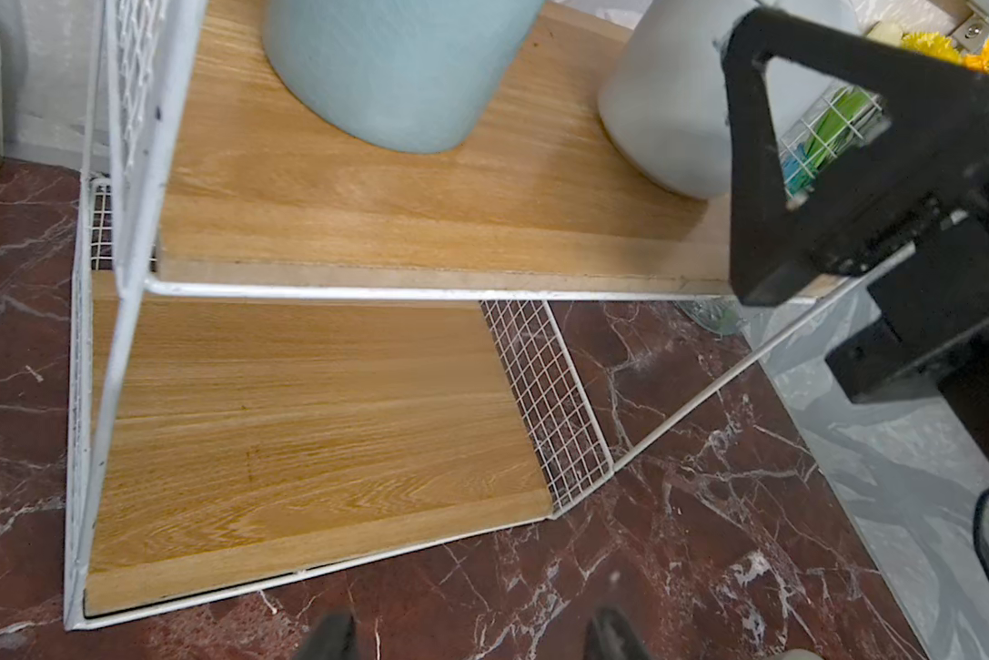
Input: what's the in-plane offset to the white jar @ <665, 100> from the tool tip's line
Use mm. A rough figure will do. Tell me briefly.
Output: That's 78 millimeters to the right and 42 millimeters up.
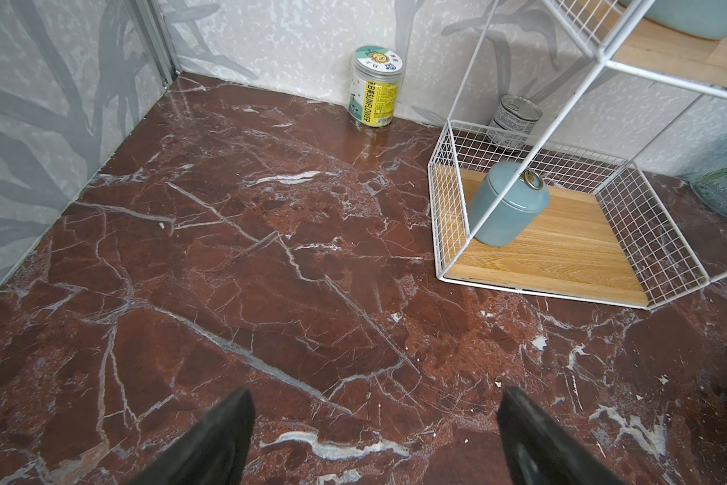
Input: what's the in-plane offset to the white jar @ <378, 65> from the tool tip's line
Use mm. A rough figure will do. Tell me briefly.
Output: That's 5 millimeters to the right and 126 millimeters up.
